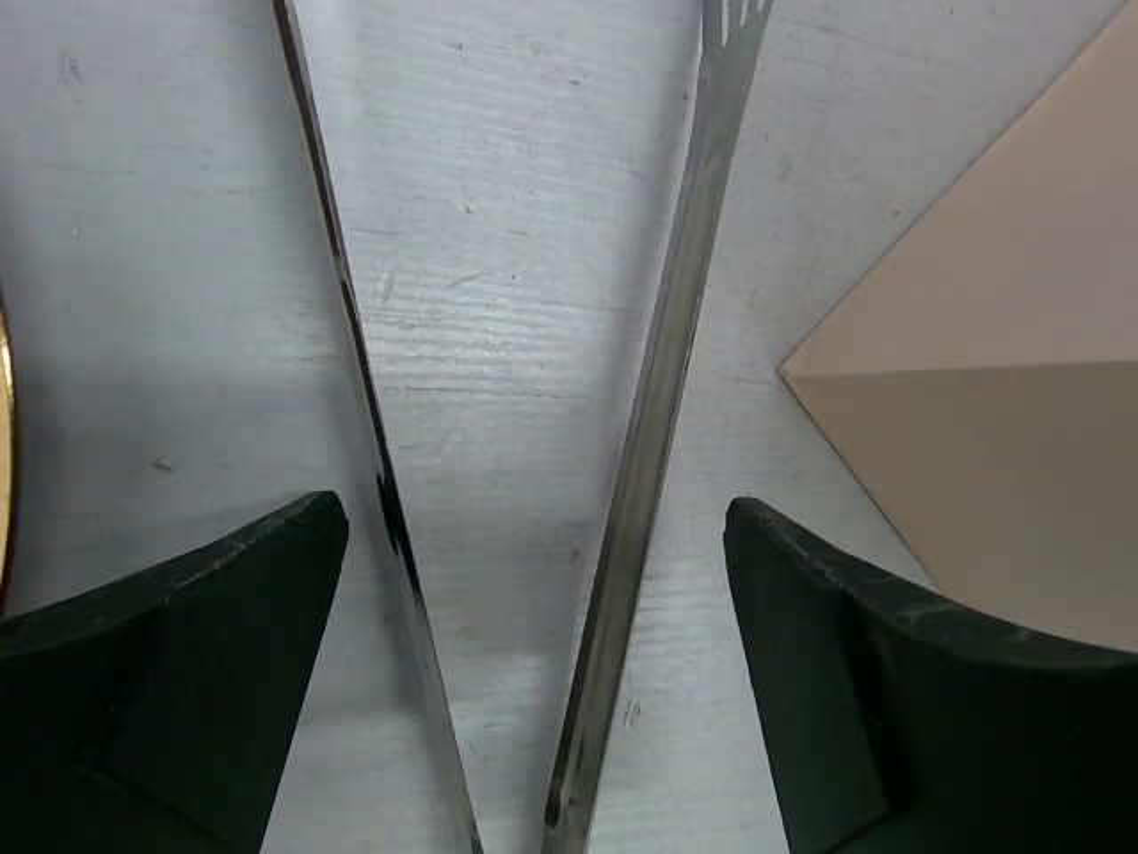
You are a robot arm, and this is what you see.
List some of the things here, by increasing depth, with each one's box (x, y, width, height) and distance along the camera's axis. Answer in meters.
cardboard box: [782, 4, 356, 647]; 0.133 m
metal fork: [542, 0, 231, 854]; 0.179 m

